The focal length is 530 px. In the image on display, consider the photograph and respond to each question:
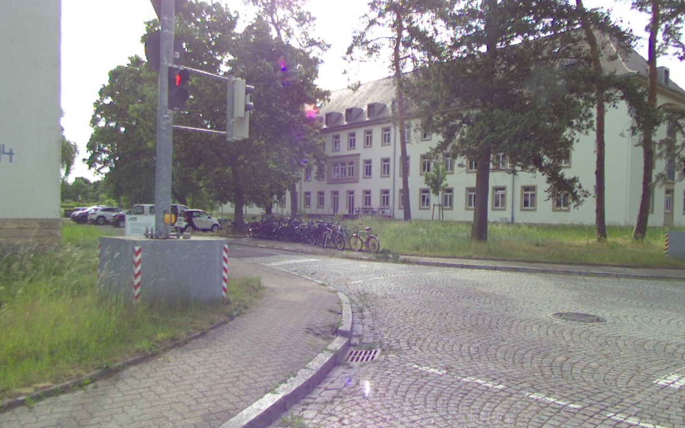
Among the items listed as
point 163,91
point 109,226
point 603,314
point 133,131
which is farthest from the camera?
point 133,131

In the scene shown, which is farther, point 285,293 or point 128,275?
point 285,293

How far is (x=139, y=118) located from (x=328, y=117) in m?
45.9

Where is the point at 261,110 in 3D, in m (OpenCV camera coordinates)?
(-4.31, -5.24, 27.70)

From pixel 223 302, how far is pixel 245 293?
1.08 meters

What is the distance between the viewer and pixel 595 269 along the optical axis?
15.3 metres

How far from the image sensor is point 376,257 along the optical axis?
17708 mm

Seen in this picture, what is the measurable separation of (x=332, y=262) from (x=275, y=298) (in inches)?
271

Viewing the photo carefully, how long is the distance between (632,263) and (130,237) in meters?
15.1

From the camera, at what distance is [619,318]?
802 centimetres

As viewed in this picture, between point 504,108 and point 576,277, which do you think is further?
point 504,108

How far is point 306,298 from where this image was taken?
890 cm

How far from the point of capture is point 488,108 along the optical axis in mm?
18872

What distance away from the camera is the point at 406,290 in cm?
1082

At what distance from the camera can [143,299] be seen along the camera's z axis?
20.5ft

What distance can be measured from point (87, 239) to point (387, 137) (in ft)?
151

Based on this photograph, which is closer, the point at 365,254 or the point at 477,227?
the point at 365,254

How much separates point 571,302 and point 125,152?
155 feet

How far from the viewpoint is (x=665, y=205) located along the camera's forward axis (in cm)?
4558

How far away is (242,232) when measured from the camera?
2986 cm

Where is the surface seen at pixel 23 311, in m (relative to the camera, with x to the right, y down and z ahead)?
(-3.45, 1.01, 5.53)

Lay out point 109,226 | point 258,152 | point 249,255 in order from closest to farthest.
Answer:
point 249,255 < point 109,226 < point 258,152

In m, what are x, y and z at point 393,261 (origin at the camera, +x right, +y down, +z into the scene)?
(1.62, 1.46, 17.02)
